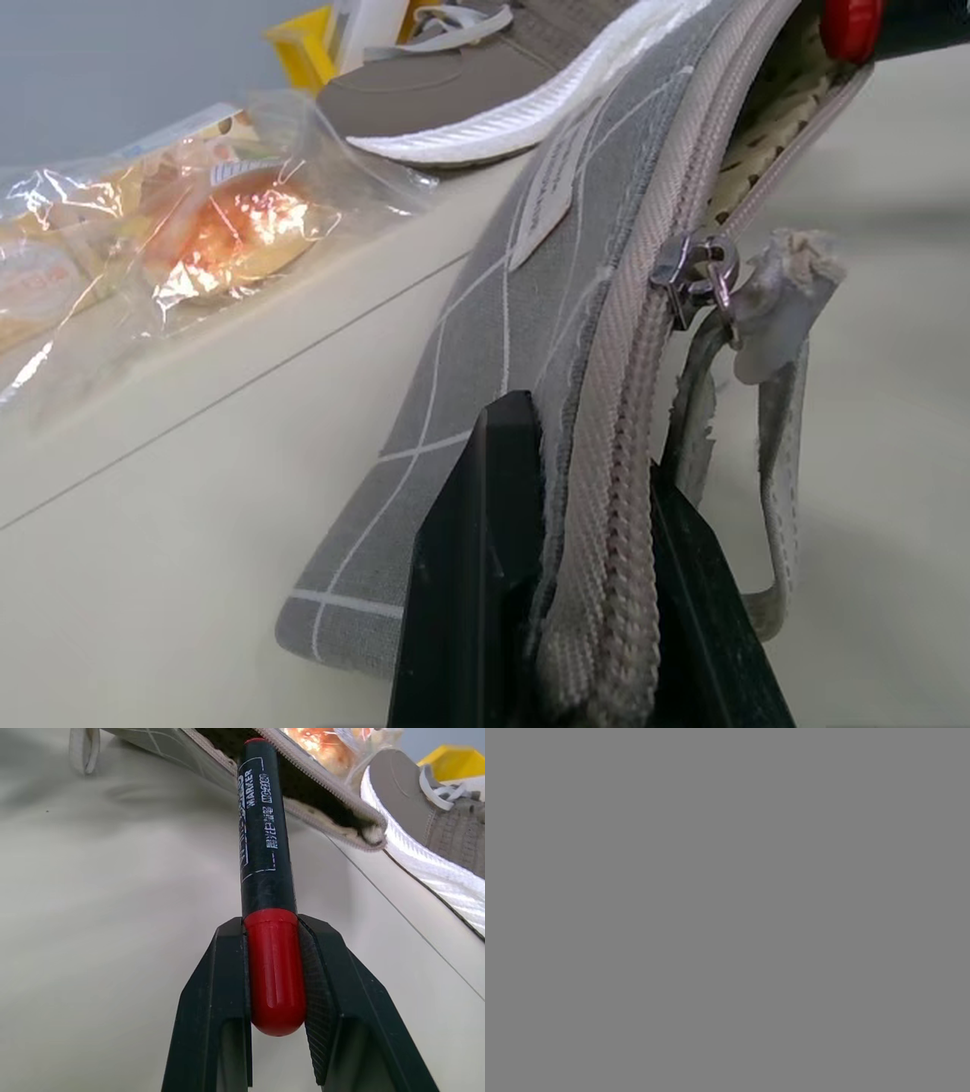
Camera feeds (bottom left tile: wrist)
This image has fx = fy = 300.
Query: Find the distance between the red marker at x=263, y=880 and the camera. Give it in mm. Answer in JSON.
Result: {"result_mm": 93}
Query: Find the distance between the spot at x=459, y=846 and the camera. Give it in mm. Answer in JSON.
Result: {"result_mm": 284}
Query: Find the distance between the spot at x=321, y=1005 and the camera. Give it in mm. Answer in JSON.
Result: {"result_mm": 64}
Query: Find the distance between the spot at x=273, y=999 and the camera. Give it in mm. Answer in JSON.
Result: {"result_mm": 71}
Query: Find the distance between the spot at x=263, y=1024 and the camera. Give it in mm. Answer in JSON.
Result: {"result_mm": 72}
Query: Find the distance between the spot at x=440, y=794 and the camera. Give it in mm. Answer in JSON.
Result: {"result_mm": 306}
